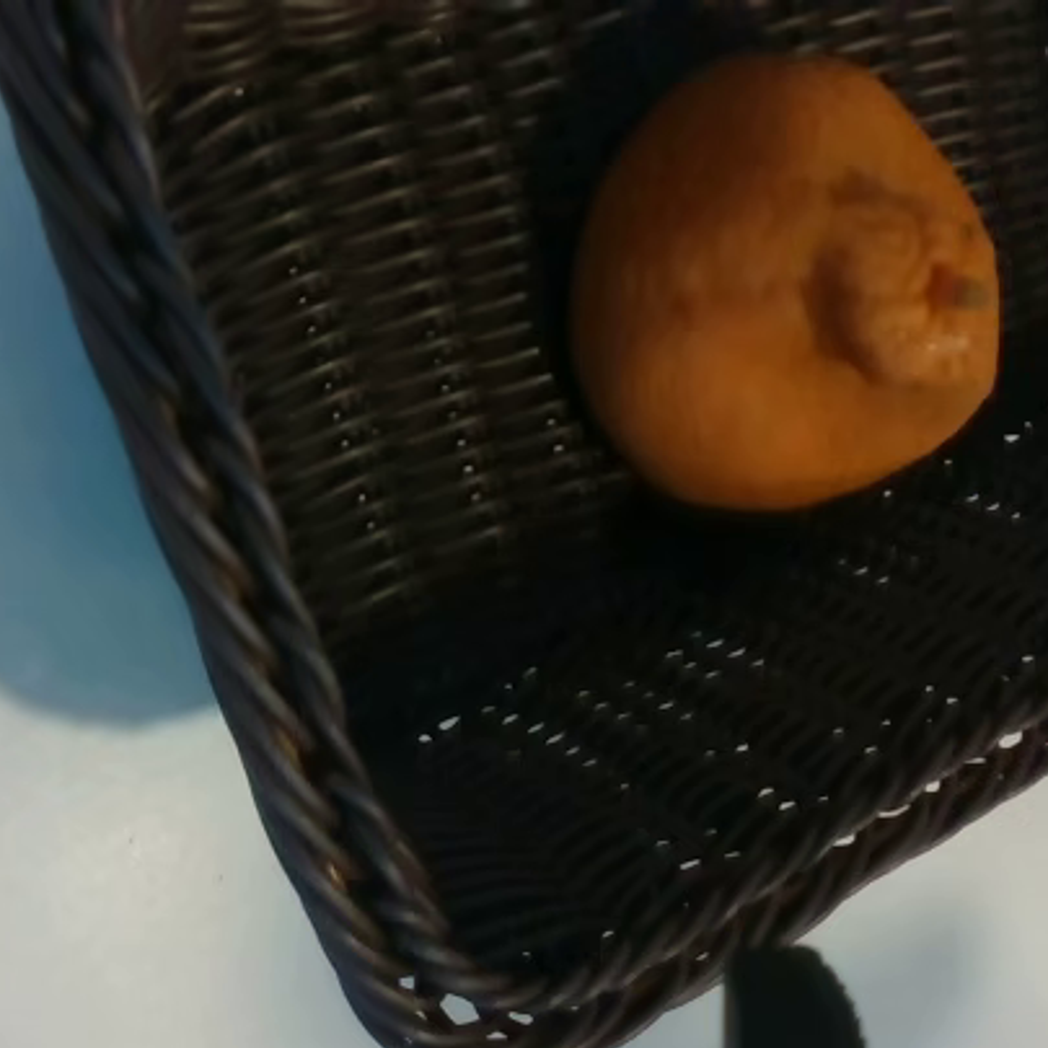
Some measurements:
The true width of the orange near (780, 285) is 8 centimetres.
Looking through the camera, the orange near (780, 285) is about 23 centimetres away.
